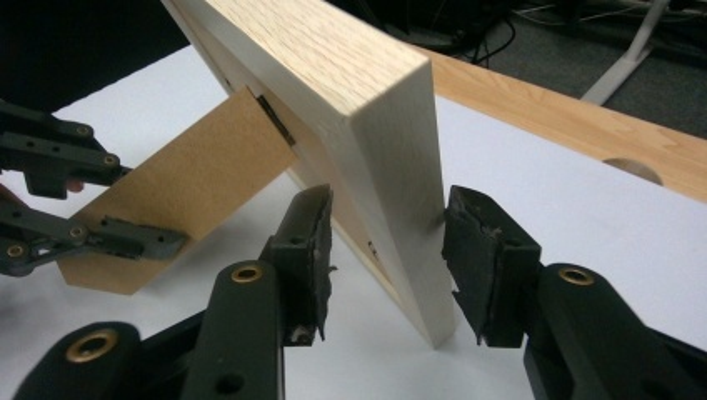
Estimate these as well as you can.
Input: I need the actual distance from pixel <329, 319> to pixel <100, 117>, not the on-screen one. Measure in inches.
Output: Straight line: 15.0 in.
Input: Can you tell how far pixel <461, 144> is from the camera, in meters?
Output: It's 0.331 m away.
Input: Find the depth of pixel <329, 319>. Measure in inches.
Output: Pixel <329, 319> sits about 9.5 in away.
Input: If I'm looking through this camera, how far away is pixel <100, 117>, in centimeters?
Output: Looks like 42.5 cm.
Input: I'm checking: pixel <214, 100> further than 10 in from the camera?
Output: yes
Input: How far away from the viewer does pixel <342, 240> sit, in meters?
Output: It's about 0.277 m away.
